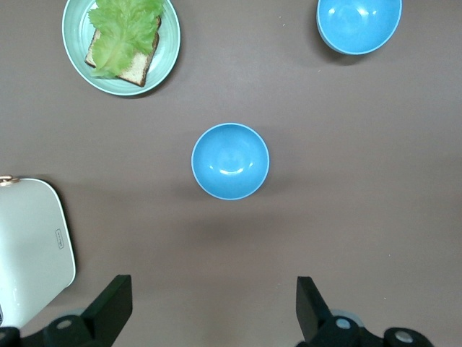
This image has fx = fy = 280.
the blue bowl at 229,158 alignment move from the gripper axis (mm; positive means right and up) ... (3, 64)
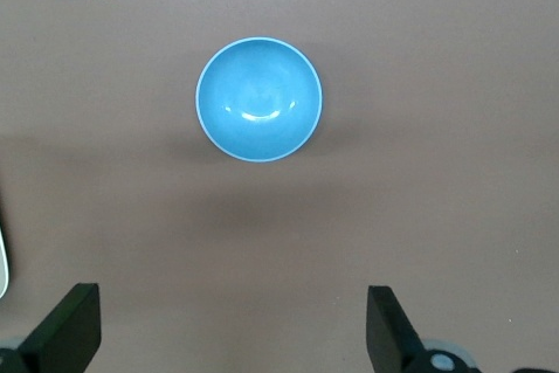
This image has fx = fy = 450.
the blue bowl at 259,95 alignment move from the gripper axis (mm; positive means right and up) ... (3, 64)
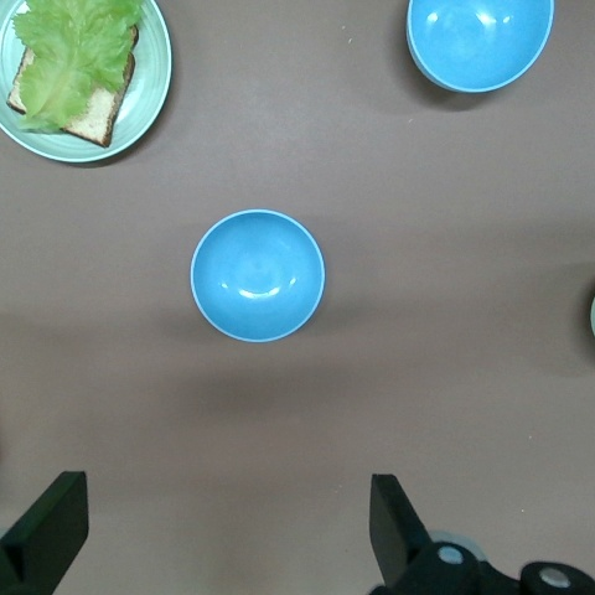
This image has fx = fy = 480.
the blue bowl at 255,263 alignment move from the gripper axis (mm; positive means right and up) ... (3, 73)
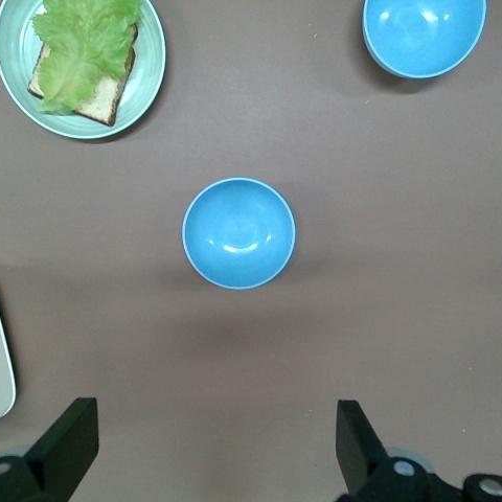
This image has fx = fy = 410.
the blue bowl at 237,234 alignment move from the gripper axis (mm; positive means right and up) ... (1, 57)
